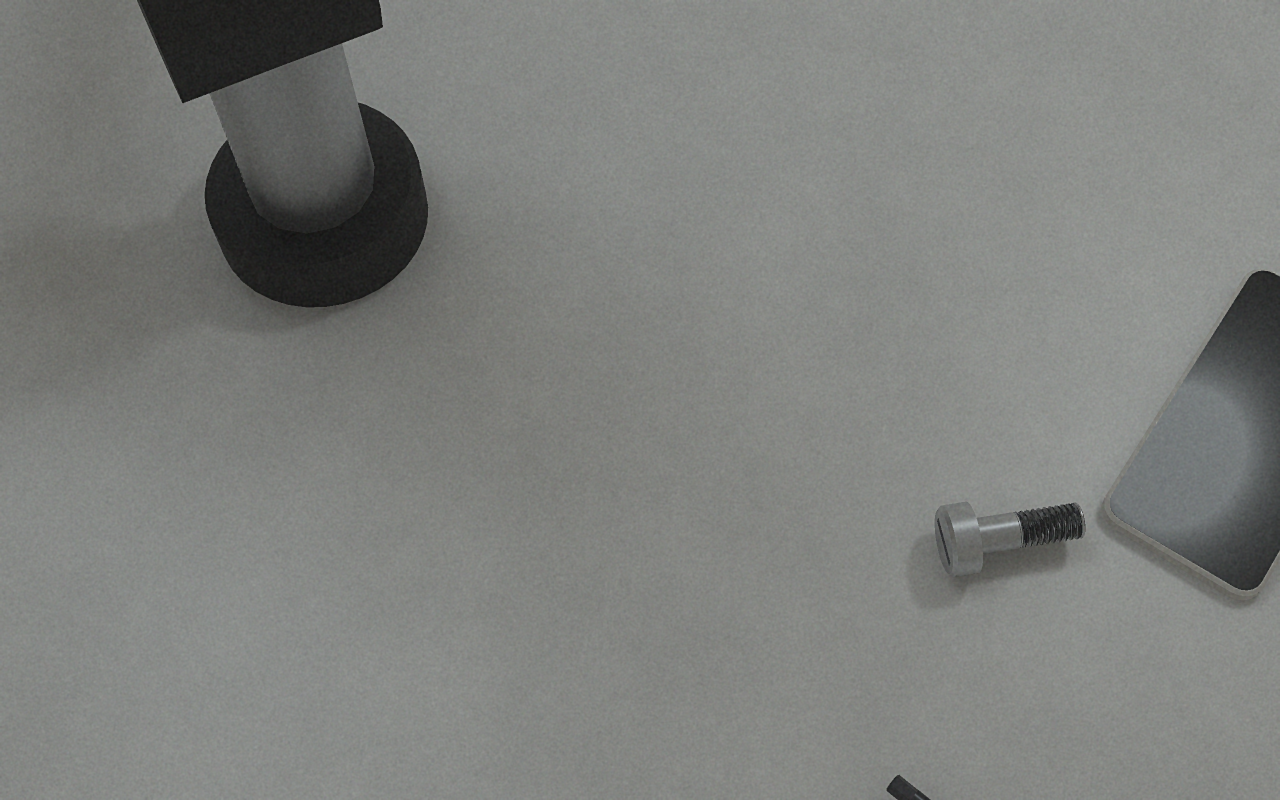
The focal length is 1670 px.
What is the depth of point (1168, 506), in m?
0.72
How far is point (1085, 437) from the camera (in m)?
0.74
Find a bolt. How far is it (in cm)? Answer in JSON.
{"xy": [999, 532], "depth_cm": 69.8}
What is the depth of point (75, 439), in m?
0.75
